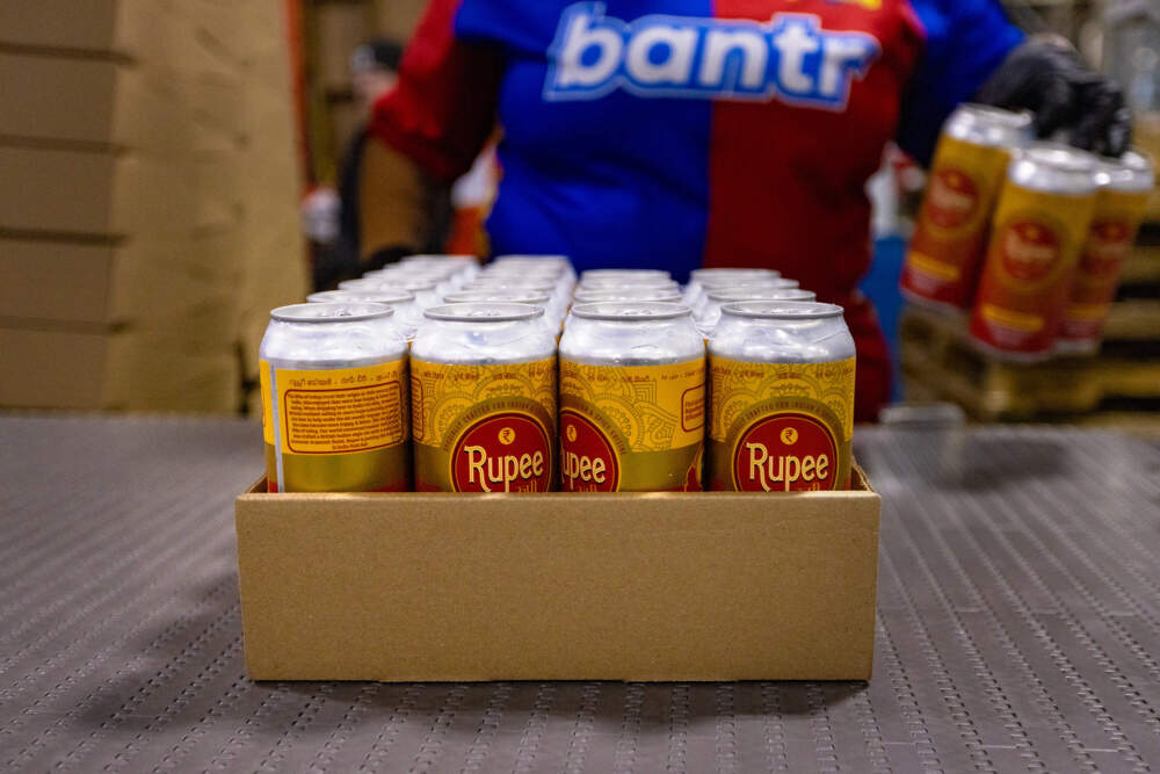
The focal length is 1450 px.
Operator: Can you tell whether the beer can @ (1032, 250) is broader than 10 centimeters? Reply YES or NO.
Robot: NO.
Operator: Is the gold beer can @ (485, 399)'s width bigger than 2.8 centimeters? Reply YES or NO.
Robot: YES.
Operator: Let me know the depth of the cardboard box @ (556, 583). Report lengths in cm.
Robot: 66.0 centimeters.
